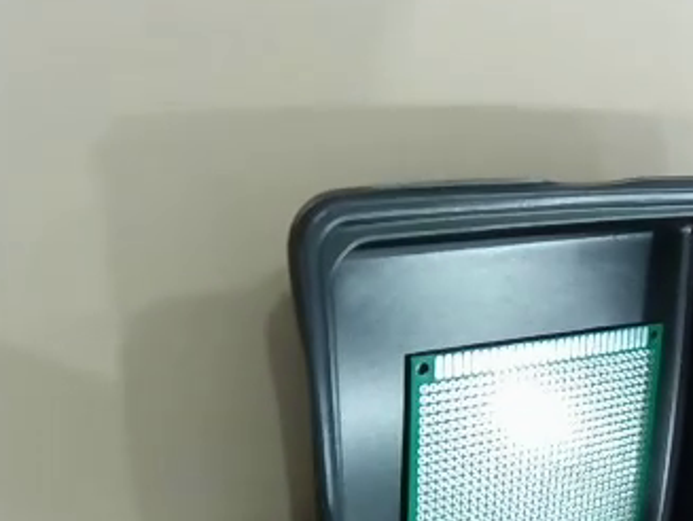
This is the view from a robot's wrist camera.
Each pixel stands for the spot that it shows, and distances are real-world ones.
The point at (265,316) and the point at (174,32) are six centimetres apart.
Between the point at (287,121) and the point at (602,240), the more distant from the lens is the point at (602,240).
The camera sees the point at (176,348) at a depth of fifteen centimetres.
The picture puts the point at (174,32) at a depth of fourteen centimetres.
The distance from the camera to the point at (488,316) is seventeen centimetres.
